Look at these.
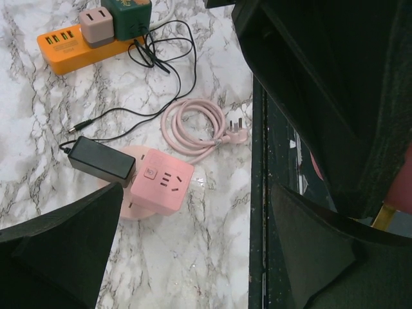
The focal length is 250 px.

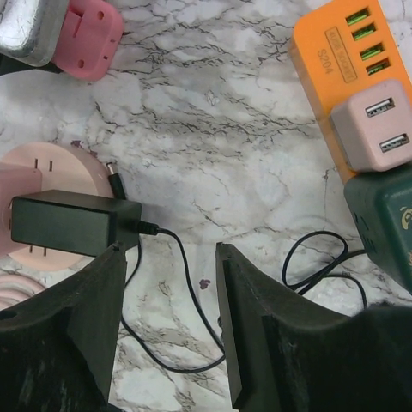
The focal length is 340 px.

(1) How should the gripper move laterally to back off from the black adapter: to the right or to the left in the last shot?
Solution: right
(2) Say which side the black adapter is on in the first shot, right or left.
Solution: left
